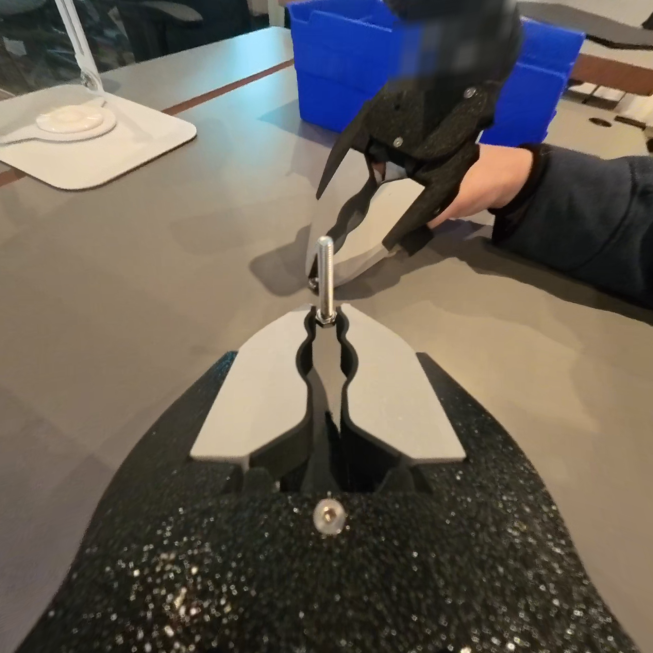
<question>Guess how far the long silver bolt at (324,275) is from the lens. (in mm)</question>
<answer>Approximately 107 millimetres.</answer>
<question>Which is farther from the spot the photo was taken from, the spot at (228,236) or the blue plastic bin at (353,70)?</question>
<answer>The blue plastic bin at (353,70), I'd say.</answer>
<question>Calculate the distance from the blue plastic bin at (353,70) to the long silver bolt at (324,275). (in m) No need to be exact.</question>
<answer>About 0.32 metres.</answer>
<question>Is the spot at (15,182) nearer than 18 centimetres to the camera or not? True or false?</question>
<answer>false</answer>
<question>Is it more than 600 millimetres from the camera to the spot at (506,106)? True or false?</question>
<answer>false</answer>
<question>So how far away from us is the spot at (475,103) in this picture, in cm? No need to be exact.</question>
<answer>Depth: 15 centimetres.</answer>
